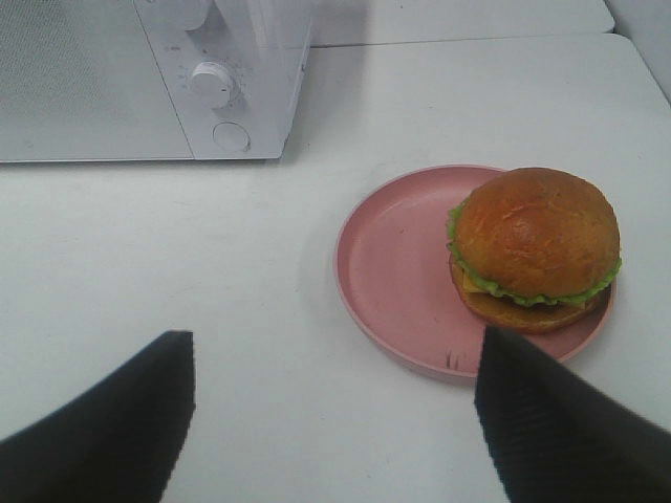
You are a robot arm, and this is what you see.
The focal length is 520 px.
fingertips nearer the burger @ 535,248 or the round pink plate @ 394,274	the burger
